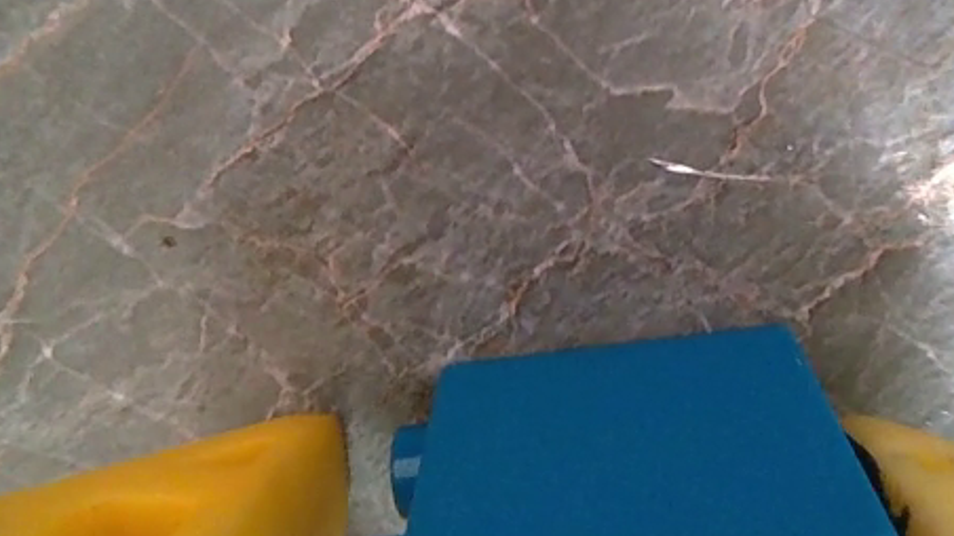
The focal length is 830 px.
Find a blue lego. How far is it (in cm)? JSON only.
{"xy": [649, 501], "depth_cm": 6.7}
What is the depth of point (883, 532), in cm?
6.3
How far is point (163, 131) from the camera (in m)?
0.083
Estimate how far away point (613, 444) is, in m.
0.074
